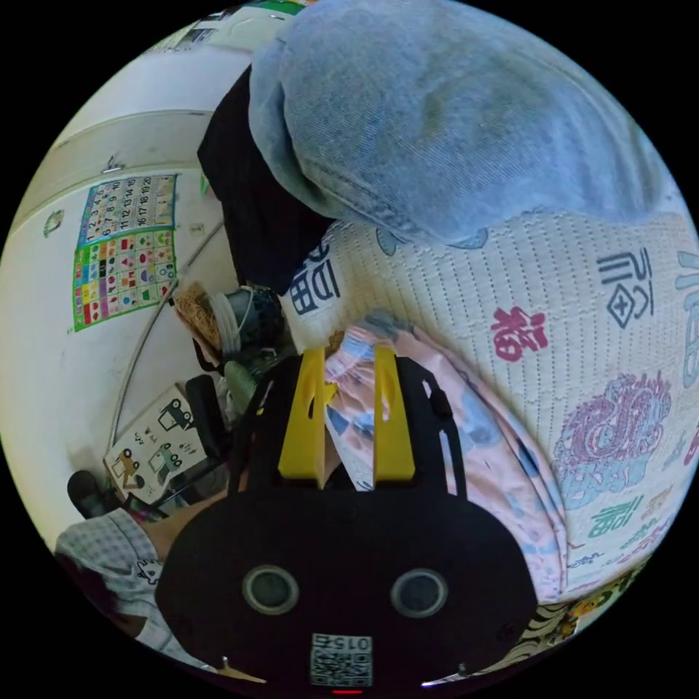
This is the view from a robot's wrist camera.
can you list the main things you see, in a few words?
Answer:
blue denim, pink patterned clothing, quilted cover, number chart, gripper
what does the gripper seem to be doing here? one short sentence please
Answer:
it seems to be handling a piece of pink patterned clothing on a bed.
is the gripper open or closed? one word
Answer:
open
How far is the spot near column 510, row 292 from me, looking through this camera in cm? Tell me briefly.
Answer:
Somewhere near 11.4 cm.
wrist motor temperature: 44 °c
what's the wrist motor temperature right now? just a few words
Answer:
44 °c
